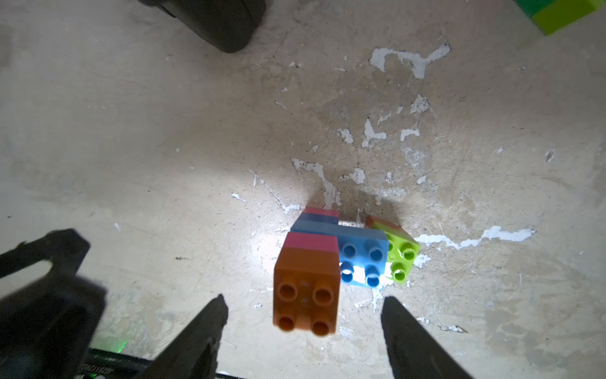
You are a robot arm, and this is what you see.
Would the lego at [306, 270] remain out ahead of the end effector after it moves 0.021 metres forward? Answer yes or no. no
